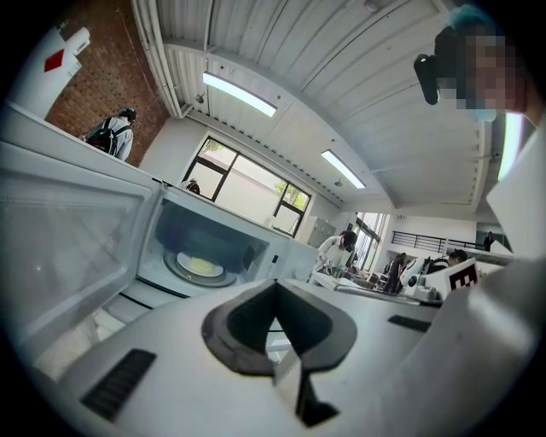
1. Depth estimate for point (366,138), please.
About 1.47 m.
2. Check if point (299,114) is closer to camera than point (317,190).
Yes.
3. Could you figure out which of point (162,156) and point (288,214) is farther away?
The farther one is point (288,214).
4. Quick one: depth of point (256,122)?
2.12 m, roughly.
